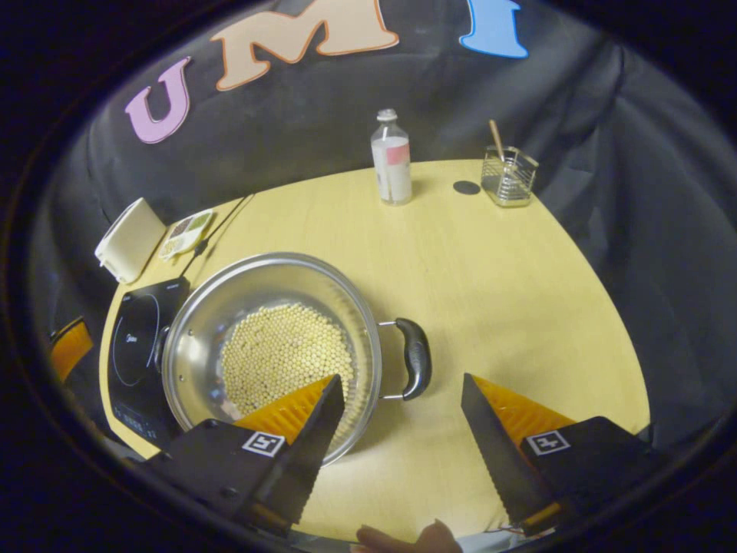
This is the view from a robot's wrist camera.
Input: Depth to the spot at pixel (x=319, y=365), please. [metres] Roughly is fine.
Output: 0.27 metres
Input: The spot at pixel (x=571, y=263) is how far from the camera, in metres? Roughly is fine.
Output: 0.29 metres
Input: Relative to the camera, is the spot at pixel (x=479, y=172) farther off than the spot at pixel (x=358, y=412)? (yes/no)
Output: yes
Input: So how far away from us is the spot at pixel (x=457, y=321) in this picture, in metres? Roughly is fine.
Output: 0.28 metres
